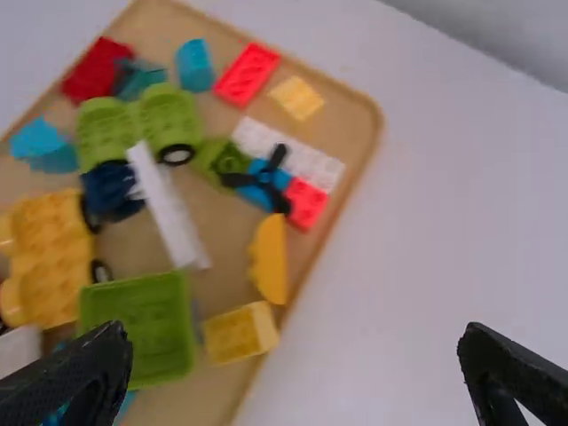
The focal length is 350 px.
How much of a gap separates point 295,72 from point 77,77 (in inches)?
7.45

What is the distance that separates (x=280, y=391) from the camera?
0.25 m

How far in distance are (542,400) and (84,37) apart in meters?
0.41

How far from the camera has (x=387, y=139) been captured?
0.31 m

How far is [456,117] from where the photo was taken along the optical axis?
12.92 inches

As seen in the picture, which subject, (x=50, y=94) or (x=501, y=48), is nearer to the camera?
(x=50, y=94)

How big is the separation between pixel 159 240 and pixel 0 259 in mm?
116

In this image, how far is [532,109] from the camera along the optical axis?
339 millimetres

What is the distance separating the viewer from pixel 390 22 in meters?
0.36

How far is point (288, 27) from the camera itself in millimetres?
343

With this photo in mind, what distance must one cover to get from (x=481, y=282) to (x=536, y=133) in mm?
164

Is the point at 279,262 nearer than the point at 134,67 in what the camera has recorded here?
Yes

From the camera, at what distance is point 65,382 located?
69 millimetres

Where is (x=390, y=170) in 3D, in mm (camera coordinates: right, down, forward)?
(87, -40, 305)

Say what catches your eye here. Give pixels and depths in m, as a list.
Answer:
- yellow studded plastic block [55, 256]: 0.236 m

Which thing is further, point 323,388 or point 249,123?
point 249,123

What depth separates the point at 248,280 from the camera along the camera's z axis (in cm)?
26.7

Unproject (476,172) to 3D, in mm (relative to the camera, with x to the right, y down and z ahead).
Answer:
(167, -40, 312)
